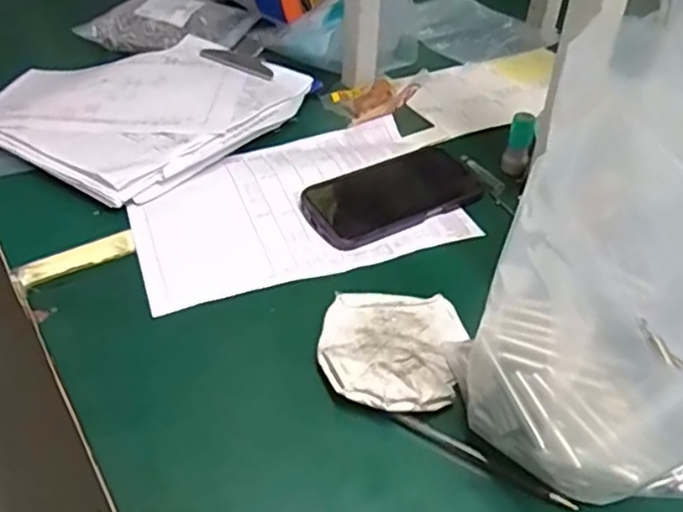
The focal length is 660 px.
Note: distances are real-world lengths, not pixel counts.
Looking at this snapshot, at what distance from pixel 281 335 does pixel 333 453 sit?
104 mm

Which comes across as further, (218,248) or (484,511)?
(218,248)

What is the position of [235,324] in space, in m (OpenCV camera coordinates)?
(-0.079, 0.051, 0.494)

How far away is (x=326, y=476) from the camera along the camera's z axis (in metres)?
0.40

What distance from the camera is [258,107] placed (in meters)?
0.74

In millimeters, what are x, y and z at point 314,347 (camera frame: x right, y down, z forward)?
(-19, 66, 474)

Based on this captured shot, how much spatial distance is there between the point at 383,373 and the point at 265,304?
11.9 centimetres

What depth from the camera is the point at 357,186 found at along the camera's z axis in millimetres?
632

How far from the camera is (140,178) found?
0.62 metres

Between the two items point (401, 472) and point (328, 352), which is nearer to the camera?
point (401, 472)

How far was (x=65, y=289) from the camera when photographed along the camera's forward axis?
0.53 metres

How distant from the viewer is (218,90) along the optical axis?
780mm

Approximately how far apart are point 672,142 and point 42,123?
1.962 feet

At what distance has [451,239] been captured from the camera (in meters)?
0.59

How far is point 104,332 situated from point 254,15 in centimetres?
69.2

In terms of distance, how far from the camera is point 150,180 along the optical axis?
0.62m

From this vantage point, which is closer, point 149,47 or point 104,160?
point 104,160

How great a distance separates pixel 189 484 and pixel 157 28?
0.71 m

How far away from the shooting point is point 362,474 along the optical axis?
15.94 inches

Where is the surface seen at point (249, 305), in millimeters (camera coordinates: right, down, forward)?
(-72, 38, 512)

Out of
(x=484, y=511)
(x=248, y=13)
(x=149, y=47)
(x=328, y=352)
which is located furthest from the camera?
(x=248, y=13)

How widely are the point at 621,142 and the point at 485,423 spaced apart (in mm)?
209

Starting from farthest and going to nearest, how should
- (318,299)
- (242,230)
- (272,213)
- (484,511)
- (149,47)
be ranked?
(149,47), (242,230), (272,213), (318,299), (484,511)
